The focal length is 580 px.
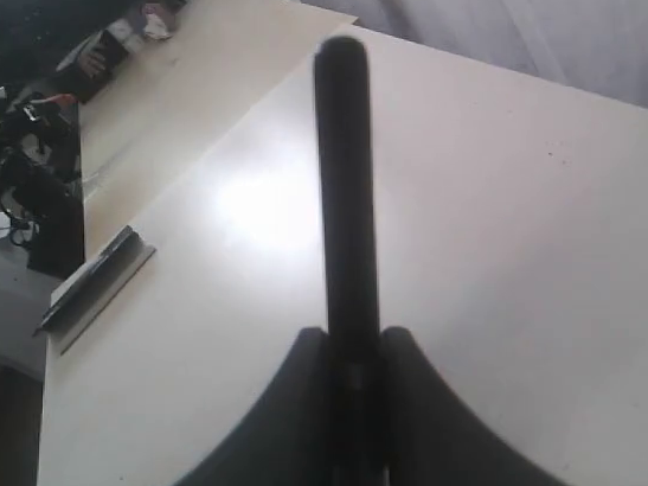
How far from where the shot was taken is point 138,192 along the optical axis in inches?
49.19

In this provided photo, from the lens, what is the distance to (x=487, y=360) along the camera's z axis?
0.452 m

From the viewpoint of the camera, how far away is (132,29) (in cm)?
236.7

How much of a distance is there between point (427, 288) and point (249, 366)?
21.7 centimetres

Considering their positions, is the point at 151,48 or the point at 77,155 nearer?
the point at 77,155

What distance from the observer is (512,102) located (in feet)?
2.106

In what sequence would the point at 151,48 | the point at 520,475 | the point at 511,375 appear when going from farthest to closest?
1. the point at 151,48
2. the point at 511,375
3. the point at 520,475

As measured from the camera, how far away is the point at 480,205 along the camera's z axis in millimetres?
567

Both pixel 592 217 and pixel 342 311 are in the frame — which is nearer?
pixel 342 311

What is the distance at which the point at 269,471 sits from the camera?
0.072m

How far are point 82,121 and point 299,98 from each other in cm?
143.7

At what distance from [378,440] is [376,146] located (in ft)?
2.234

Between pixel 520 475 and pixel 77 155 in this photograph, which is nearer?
pixel 520 475

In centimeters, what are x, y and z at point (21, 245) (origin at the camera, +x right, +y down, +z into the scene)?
(-82.1, 0.6, 163.3)

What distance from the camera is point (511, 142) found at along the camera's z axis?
1.965ft

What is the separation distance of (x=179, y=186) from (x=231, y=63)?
1.627 feet

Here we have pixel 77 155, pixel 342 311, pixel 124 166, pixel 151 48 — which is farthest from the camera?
pixel 151 48

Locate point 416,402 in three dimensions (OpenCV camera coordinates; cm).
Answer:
(1.4, 2.4, 8.8)

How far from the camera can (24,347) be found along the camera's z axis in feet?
5.198

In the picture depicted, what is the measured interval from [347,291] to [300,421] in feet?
0.076

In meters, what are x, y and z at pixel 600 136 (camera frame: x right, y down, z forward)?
(0.253, -0.097, 0.528)

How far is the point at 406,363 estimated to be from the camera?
0.099 m

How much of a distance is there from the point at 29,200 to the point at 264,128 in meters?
0.713
